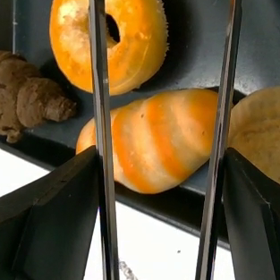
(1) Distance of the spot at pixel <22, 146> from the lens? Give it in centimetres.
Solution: I'd estimate 33 centimetres.
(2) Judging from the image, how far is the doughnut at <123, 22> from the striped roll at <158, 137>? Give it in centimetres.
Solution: Straight line: 7 centimetres.
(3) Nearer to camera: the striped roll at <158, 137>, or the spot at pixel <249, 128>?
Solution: The spot at pixel <249, 128> is closer to the camera.
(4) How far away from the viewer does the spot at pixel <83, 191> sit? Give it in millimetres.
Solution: It's 123 millimetres away.
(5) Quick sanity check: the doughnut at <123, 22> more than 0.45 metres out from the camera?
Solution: No.
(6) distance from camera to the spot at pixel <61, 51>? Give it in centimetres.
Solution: About 24 centimetres.
